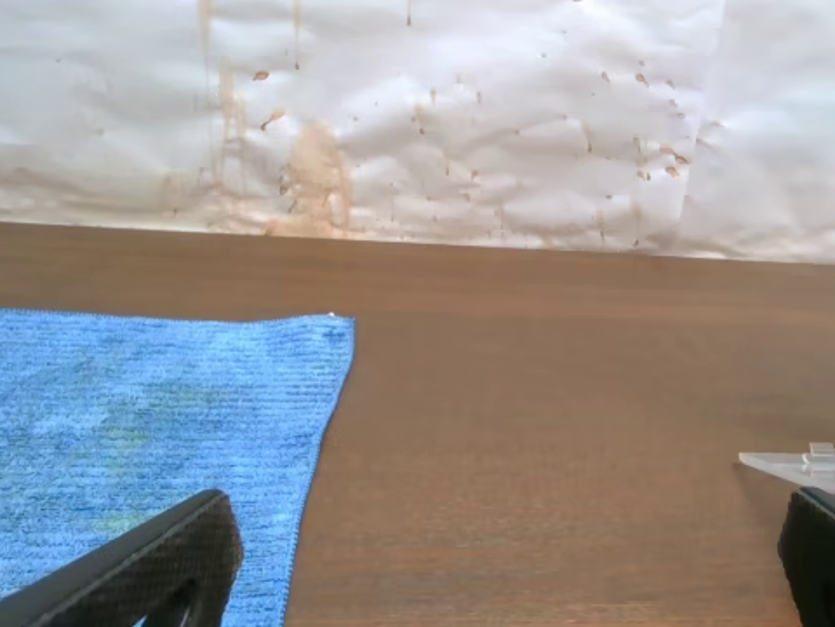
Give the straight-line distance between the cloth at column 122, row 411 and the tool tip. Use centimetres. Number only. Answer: 34.3
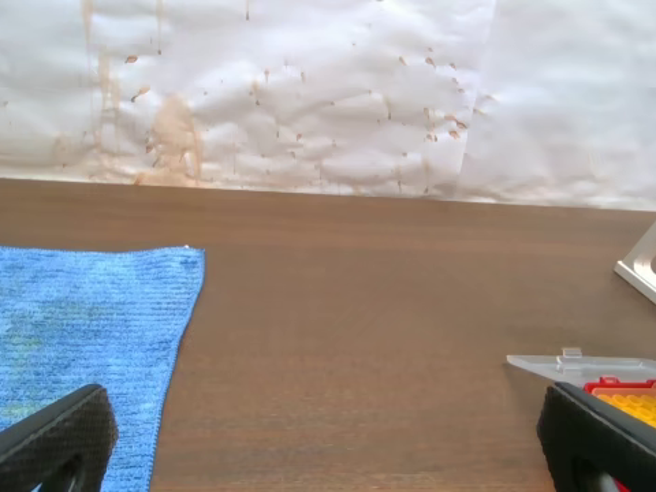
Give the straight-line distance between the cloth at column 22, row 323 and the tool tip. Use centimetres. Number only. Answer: 34.3
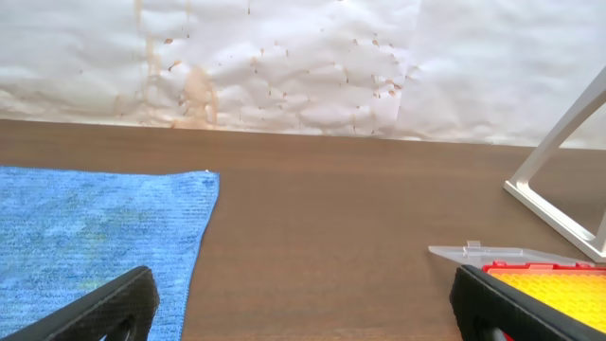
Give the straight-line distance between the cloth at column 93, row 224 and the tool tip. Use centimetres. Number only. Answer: 34.3
